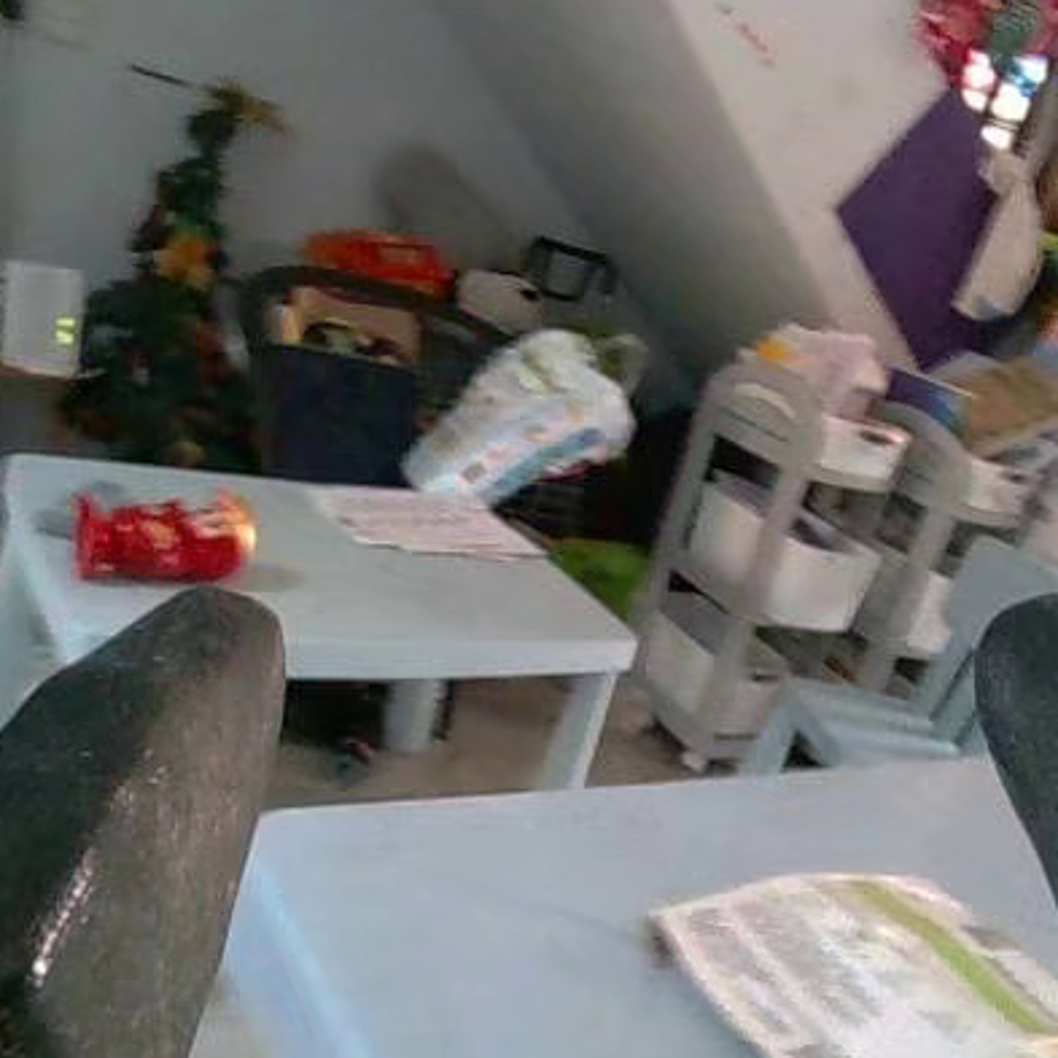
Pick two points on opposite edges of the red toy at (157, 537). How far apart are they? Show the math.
True size ≈ 16.9 cm
Edges: (76, 537), (254, 537)
Apparent size = 254 - 76 = 178 px
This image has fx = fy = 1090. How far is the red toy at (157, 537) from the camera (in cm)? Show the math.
Depth = focal length · true size / apparent size = 1090 · 16.9 / 178 = 103.5 cm
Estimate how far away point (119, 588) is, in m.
1.059
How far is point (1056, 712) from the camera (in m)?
0.087
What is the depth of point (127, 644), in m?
0.083
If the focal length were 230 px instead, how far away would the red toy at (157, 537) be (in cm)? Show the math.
Depth = focal length · true size / apparent size = 230 · 16.9 / 178 = 21.8 cm
